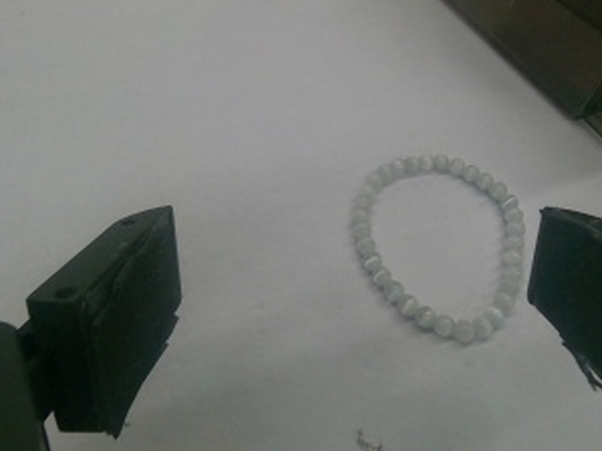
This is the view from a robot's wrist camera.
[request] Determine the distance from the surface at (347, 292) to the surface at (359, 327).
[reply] 0.4 inches
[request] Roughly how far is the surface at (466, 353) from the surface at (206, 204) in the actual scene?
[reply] 3.7 inches
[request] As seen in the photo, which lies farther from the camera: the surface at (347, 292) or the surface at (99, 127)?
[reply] the surface at (99, 127)
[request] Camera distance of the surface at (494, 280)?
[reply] 5.3 inches
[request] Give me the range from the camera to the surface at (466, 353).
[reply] 4.7 inches
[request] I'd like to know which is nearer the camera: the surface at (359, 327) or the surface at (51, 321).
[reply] the surface at (51, 321)
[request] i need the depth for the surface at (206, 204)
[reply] 5.9 inches
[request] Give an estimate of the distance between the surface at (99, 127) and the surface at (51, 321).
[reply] 5.0 inches
